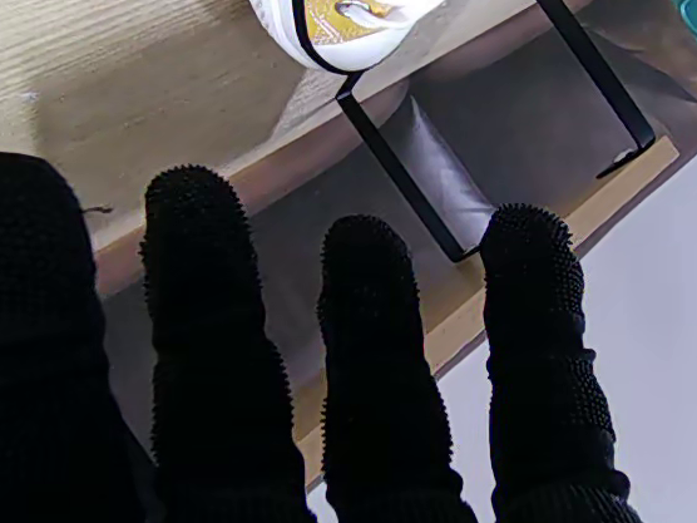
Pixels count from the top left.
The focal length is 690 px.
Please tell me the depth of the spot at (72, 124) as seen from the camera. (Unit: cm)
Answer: 28 cm.
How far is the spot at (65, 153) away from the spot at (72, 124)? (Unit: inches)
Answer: 1 in.
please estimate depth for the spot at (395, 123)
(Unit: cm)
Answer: 57 cm.
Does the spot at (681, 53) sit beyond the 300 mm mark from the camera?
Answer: Yes.
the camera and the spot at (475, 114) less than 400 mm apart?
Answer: No.
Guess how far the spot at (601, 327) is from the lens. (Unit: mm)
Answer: 566 mm.
